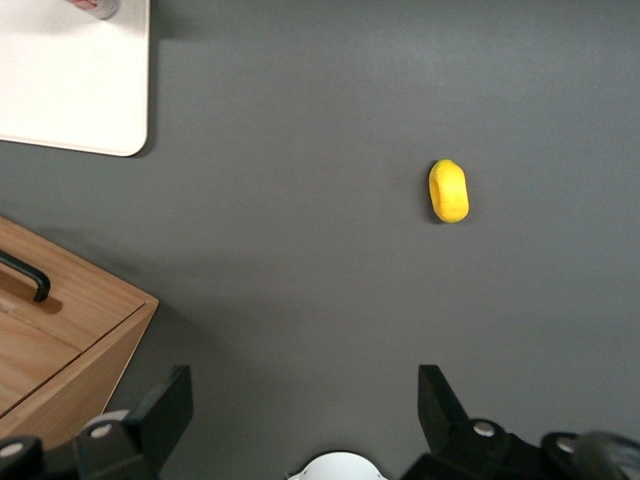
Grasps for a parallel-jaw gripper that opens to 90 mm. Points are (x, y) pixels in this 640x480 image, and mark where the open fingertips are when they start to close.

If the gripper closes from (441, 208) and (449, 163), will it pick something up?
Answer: No

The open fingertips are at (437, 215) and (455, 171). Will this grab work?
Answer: No

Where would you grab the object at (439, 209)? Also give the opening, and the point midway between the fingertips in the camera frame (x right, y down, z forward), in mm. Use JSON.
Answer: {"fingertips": [[424, 194], [467, 187]], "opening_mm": 60, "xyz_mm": [166, -68, 528]}

